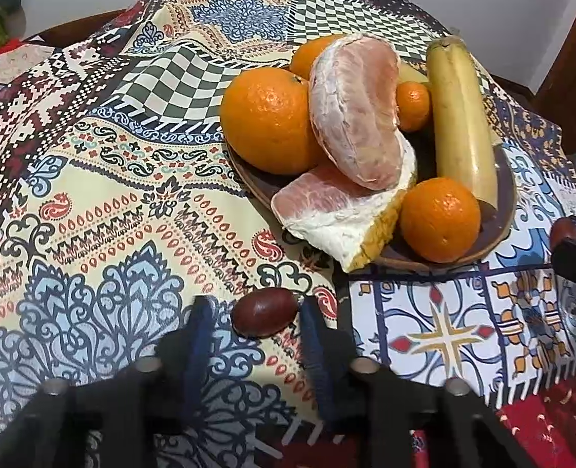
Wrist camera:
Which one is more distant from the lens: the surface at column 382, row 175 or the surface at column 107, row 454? The surface at column 382, row 175
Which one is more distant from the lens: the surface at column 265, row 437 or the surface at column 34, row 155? The surface at column 34, row 155
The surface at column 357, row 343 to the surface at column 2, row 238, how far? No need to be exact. Approximately 17 centimetres
